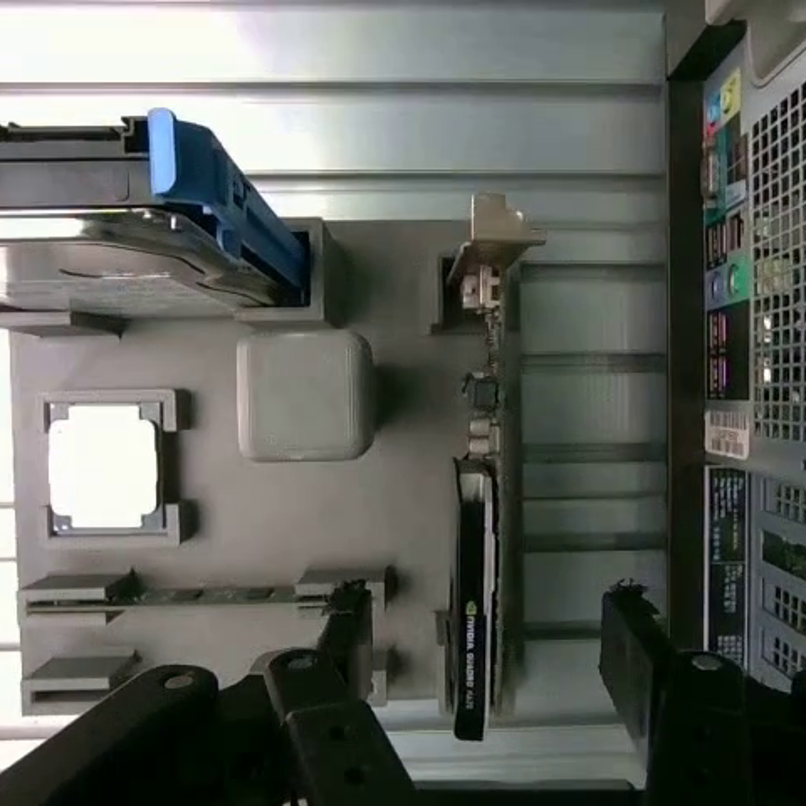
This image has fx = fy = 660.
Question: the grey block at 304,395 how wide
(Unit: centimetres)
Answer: About 3.0 cm

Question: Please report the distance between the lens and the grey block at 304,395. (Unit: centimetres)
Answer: About 14.4 cm

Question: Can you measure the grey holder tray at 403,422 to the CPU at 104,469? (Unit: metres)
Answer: About 0.123 m

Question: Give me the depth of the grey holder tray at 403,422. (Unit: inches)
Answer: About 11.3 in

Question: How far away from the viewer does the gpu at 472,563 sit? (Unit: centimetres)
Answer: About 21.2 cm

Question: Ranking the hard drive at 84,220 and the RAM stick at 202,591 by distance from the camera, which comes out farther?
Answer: The RAM stick

